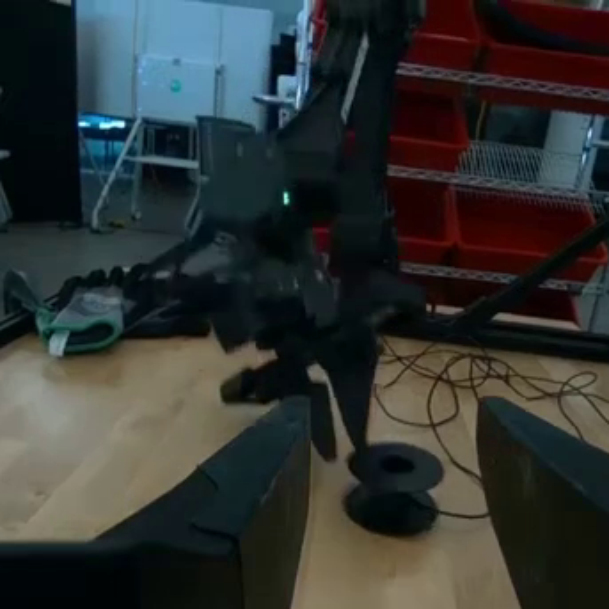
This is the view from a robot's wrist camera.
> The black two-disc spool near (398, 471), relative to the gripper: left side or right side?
Right
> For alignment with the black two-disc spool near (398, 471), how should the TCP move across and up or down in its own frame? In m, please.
Right by 0.026 m and down by 0.174 m
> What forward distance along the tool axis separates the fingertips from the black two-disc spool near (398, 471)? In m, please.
0.240 m
